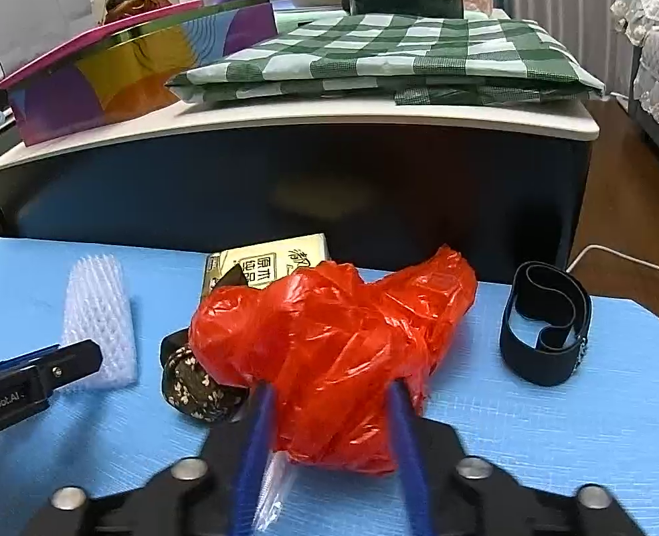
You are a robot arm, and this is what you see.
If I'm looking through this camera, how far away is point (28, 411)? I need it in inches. Depth: 4.6 inches.
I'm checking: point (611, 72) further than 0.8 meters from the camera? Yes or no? yes
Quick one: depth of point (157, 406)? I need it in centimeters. Approximately 19.4 centimeters.
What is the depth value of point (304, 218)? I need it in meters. I'd say 0.247 meters.
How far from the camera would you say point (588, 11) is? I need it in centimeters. I'd say 131.5 centimeters.
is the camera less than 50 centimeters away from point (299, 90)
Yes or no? yes
